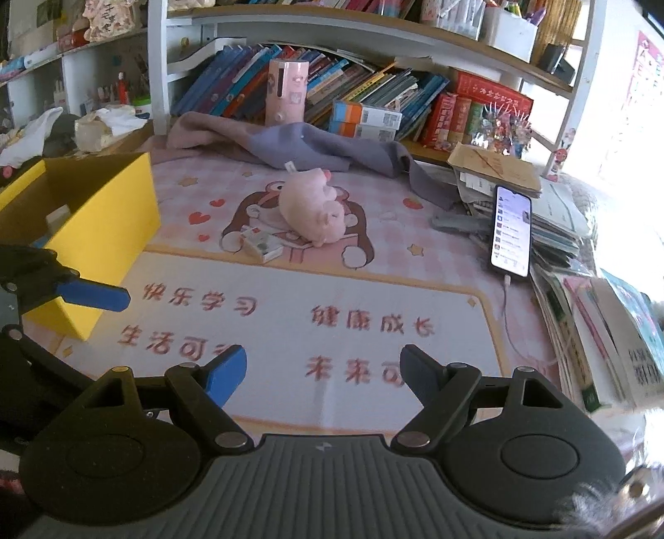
### The spot at pixel <342, 453> is how far from the camera?
5.0 centimeters.

### Find a small carton and give the pixel.
<262, 245>

### What's nearer the camera in this picture, the spot at pixel <80, 129> or the spot at pixel <530, 380>?
The spot at pixel <530, 380>.

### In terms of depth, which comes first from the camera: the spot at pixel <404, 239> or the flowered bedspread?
Flowered bedspread not found.

### Where in the image can you see the phone?
<511, 230>

### What's the 3D distance the spot at pixel <421, 18> to the pink plush toy @ <312, 207>?
49.3 centimeters.

